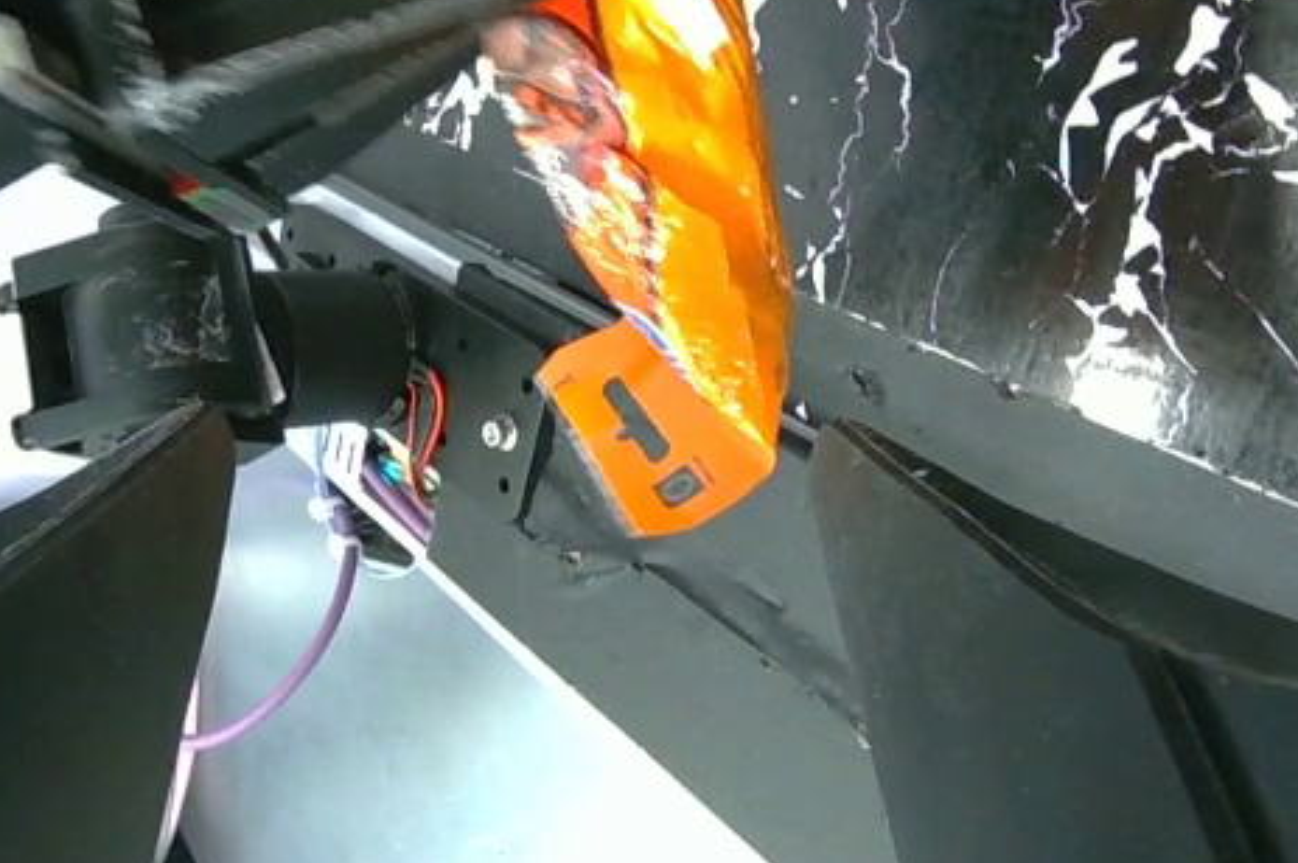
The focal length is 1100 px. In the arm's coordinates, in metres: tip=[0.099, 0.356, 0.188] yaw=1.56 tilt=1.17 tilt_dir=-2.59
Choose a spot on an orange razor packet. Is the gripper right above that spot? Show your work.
Orange razor packet: pixel (629, 91)
Where the gripper would land: (781, 423)
Error right in the picture ≈ -0.012 m
Error up in the picture ≈ 0.055 m
Picture right, in the arm's axes = (cos(yaw), sin(yaw)) = (cos(1.56), sin(1.56)) = (0.011, 1.000)
Picture up, in the arm's axes = (-sin(yaw), cos(yaw)) = (-1.000, 0.011)
Move = error right × picture right + error up × picture up = -0.012 × (0.011, 1.000) + 0.055 × (-1.000, 0.011) = (-0.055, -0.011) m
New position = tip + move = (0.099, 0.356) + (-0.055, -0.011) = (0.044, 0.345) m
Distance to move = √((-0.055)² + (-0.011)²) = 0.056 m
Lined up (within 0.02 m)? 0.056 ≥ 0.02, so no
